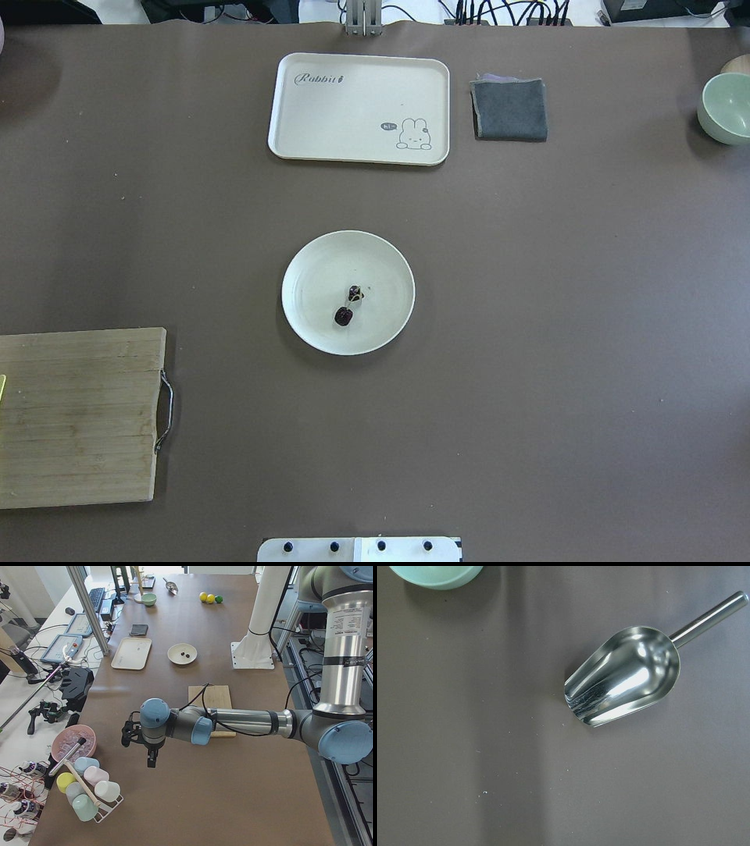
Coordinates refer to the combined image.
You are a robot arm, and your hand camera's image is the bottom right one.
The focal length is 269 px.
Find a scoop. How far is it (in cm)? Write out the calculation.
Position in the image: (625, 677)
Edges: (637, 626), (678, 676)
Apparent size = sqrt((678 - 637)^2 + (676 - 626)^2) = 65 px
Real size: about 7.6 cm
Distance = focal length * real size / apparent size = 269 * 7.6 / 65 = 31.5 cm
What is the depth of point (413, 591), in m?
0.371
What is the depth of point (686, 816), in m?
0.363
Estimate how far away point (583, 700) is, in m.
0.352
